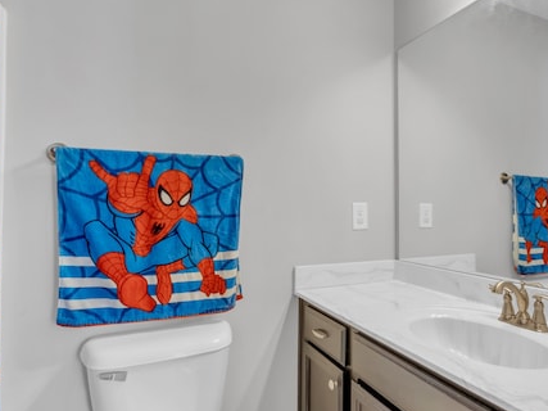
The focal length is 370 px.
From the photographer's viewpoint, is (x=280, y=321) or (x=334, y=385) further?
(x=280, y=321)

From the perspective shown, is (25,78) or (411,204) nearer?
(25,78)

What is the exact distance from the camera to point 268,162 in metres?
1.59

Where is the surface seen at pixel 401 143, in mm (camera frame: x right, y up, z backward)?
(638, 311, -1794)

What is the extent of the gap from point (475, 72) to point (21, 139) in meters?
1.71

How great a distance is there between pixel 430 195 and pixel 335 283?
60cm

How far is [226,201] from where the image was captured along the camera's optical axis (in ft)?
4.83

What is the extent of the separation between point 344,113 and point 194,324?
1121mm

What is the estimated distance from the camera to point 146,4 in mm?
1439

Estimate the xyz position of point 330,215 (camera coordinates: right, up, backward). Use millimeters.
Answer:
(267, -44, -1692)

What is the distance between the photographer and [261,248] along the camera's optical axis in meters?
1.58

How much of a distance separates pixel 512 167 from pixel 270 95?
3.31ft

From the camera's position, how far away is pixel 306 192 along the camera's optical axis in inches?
65.0

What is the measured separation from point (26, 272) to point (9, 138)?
441mm

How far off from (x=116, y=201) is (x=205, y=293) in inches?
18.1

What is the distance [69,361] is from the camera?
134 cm

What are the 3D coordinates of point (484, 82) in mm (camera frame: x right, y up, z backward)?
(861, 500, -1434)

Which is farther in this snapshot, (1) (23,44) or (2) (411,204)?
(2) (411,204)

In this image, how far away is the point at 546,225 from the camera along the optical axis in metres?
1.21

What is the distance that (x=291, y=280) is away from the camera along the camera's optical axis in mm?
1636

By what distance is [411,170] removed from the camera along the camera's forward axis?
5.74ft
